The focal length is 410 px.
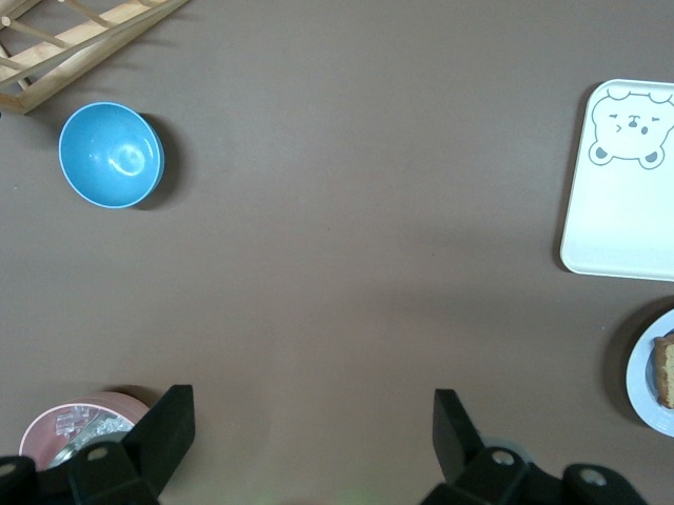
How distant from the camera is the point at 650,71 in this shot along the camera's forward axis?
545mm

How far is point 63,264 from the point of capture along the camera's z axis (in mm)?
613

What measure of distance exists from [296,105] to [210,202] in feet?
0.606

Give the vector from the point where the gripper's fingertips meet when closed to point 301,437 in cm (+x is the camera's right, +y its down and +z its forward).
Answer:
(-5.2, 22.8, 49.1)

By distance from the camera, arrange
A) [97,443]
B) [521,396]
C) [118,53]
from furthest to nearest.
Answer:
1. [521,396]
2. [118,53]
3. [97,443]

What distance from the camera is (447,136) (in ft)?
1.859

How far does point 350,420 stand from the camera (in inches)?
25.52

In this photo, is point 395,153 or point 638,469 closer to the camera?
point 395,153

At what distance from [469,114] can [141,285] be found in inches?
21.21

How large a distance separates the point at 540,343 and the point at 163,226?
23.32 inches

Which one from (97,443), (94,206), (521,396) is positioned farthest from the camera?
(521,396)

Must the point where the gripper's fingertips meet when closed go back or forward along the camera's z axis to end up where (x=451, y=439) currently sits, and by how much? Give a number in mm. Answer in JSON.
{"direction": "back", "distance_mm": 40}

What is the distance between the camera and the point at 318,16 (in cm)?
54.2

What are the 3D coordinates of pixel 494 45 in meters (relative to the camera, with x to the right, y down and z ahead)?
(0.207, -0.285, 0.544)

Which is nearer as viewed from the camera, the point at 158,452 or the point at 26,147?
the point at 158,452

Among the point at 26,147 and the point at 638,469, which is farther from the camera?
the point at 638,469

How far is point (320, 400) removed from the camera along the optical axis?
25.33 inches

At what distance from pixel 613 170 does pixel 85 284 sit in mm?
789

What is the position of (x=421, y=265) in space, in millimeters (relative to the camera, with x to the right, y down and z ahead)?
(120, 12, 601)

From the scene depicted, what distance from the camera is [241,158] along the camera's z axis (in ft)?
1.897

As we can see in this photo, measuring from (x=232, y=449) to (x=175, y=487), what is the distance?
0.407 feet

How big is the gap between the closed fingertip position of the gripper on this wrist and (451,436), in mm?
60

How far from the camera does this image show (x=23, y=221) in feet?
1.975

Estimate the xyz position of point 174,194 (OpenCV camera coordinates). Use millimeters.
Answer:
(-241, -92, 590)

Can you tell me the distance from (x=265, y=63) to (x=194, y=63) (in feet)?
0.325

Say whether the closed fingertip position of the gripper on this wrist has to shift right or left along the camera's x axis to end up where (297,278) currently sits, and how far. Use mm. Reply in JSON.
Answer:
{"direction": "left", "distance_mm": 53}

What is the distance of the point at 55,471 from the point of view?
0.106 m
